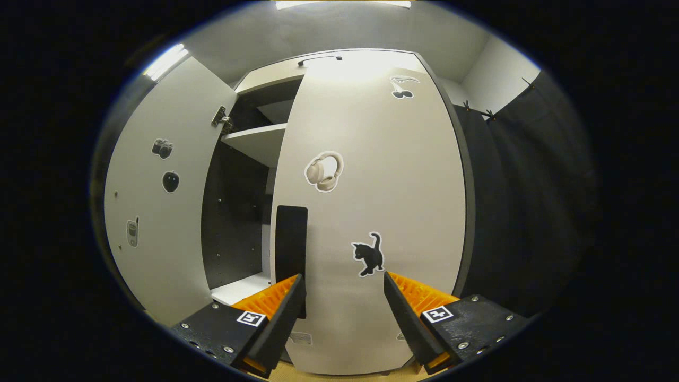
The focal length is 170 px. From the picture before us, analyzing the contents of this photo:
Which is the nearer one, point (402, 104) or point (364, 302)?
point (364, 302)

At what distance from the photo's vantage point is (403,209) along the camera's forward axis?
188 millimetres

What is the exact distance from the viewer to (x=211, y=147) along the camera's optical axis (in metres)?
0.297

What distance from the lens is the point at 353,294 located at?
0.174m

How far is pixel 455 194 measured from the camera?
0.184 metres

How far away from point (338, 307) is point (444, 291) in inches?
5.68

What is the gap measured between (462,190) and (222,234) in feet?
1.731

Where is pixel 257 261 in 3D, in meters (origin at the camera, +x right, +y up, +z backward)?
(-0.301, -0.272, -0.518)

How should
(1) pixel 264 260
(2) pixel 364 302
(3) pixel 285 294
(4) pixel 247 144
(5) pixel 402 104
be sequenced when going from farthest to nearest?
(1) pixel 264 260 > (4) pixel 247 144 > (5) pixel 402 104 > (2) pixel 364 302 > (3) pixel 285 294

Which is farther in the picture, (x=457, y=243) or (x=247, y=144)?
(x=247, y=144)

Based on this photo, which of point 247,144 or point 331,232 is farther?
point 247,144

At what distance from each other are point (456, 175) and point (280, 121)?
573 mm

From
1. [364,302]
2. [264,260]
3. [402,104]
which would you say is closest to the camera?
[364,302]

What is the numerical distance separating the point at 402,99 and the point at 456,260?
283mm

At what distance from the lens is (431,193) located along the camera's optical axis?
18.8 cm

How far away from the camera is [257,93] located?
1.133 feet

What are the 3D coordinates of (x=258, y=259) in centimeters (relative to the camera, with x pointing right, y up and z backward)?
(-29.9, -26.9, -53.0)

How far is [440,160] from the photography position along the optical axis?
0.194 metres

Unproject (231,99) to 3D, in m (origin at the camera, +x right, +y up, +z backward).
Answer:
(-0.290, 0.290, -0.312)

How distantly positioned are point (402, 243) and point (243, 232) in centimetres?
47.5

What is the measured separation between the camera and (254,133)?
0.330m

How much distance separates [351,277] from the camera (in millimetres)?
179

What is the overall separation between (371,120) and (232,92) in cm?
39.7
